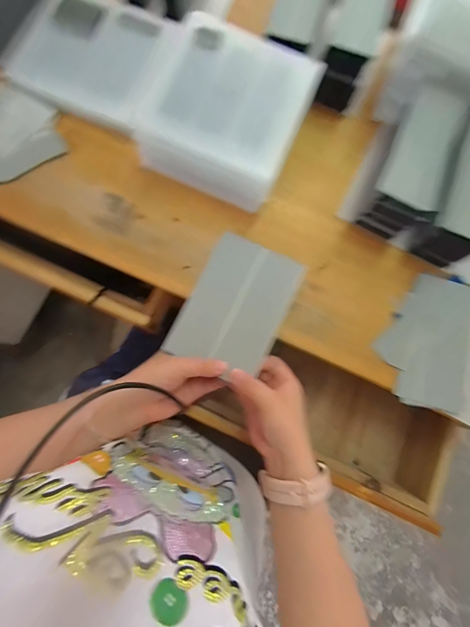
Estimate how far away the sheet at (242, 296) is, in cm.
34.2
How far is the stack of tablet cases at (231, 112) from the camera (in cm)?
35.7
